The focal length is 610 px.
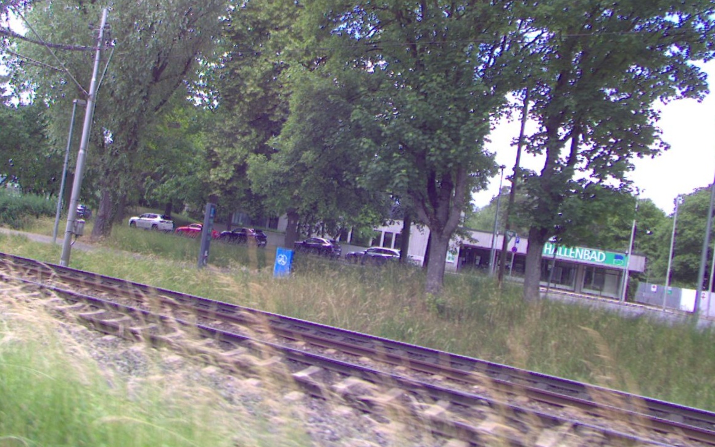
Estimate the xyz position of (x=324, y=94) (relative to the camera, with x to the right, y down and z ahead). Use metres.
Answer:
(-1.04, -3.77, 18.48)

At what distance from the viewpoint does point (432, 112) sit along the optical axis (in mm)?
16725

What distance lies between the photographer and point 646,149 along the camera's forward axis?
17.4 m

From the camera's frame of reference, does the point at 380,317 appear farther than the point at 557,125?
No

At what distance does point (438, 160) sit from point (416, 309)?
401 centimetres

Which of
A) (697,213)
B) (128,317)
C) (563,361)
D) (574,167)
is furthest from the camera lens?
(697,213)

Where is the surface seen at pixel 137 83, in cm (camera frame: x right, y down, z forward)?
(-985, -605, 2652)

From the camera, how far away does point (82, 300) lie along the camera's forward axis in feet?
37.5

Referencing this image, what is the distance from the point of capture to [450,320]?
666 inches

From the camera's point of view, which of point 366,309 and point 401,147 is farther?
point 401,147

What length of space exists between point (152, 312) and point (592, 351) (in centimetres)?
1032

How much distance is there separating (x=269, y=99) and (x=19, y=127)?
20562 mm

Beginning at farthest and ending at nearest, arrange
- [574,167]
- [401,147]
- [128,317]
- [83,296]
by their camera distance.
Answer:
[401,147] → [574,167] → [83,296] → [128,317]

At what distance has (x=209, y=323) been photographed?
11265 millimetres

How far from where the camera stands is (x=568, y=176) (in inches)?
662

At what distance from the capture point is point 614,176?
56.5ft

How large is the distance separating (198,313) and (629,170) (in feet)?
37.2

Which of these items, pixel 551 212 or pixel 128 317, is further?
pixel 551 212

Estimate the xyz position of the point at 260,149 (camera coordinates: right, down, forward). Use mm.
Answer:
(-3939, -2889, 24279)

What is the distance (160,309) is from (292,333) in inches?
118

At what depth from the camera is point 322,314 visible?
17524 millimetres

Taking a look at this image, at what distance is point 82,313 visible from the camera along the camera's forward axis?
1037 centimetres

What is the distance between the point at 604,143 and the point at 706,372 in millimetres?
6765
